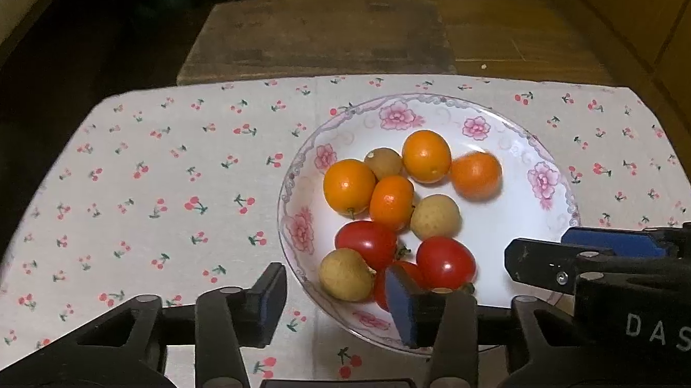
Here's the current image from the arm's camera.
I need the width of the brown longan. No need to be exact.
~29 millimeters

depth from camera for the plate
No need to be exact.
~233 millimeters

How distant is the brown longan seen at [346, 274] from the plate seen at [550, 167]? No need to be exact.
~156 millimeters

